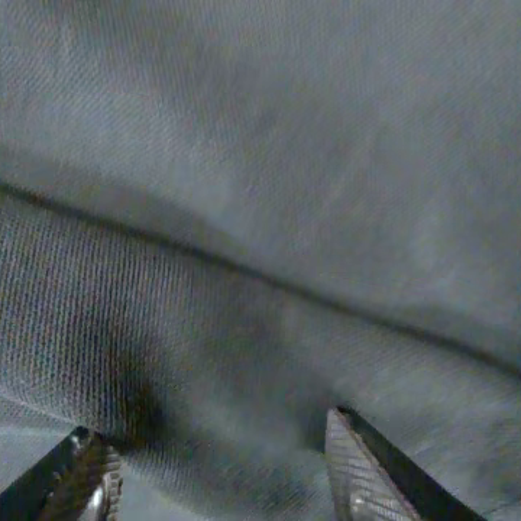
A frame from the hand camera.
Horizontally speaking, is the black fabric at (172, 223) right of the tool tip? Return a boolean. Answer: False
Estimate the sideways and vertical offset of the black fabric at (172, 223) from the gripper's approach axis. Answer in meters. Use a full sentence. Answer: It's 0.013 m left and 0.037 m up in the gripper's frame.
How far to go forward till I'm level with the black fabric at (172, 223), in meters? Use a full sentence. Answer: The fingertips would come level with the black fabric at (172, 223) after a forward move of 0.021 m.
